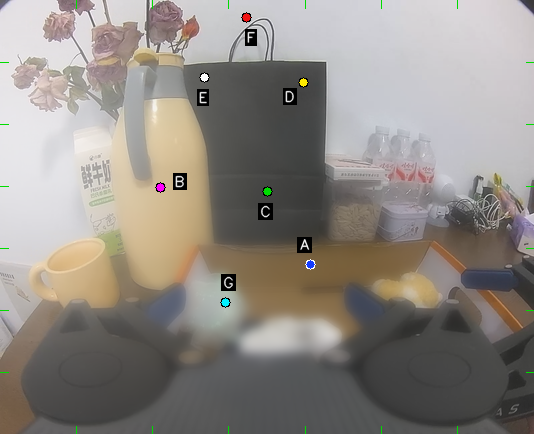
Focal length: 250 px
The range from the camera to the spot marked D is 0.358 m.
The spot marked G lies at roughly 0.199 m from the camera.
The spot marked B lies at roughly 0.267 m from the camera.
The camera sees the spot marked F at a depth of 0.396 m.
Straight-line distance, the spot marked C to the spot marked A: 0.168 m.
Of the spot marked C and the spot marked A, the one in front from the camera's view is the spot marked A.
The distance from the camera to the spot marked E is 0.361 m.
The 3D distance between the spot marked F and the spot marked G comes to 0.538 m.
